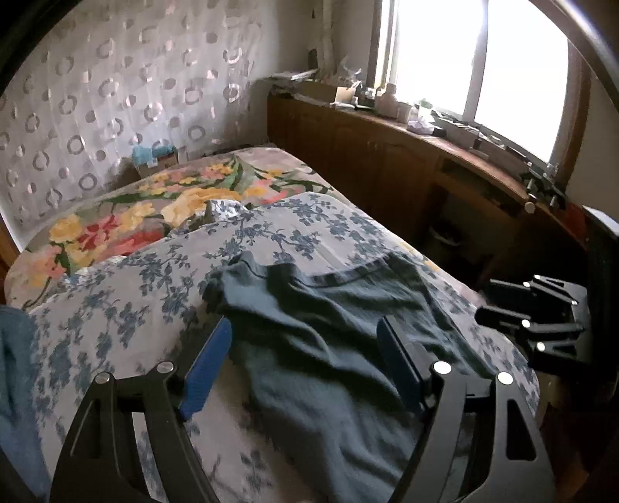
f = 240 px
The blue-flowered bedcover near (x=127, y=293) — depth? 0.22 m
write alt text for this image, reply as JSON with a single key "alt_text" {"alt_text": "Gripper view of a dark grey-blue cloth lying on a bed with floral covers, beside a cluttered wooden counter under a bright window"}
Please estimate how far the blue-flowered bedcover near (x=127, y=293) lies from point (x=186, y=147). 1.75 m
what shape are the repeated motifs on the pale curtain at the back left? They are mostly round, with many of them ring-shaped.
Please estimate how far the colourful floral blanket near (x=127, y=216) lies from point (x=406, y=115). 1.61 m
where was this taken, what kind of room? It looks like a bedroom, with a bed in front of the camera and a window at the right.
The colourful floral blanket near (x=127, y=216) and point (x=409, y=91): which is further from the camera? Point (x=409, y=91)
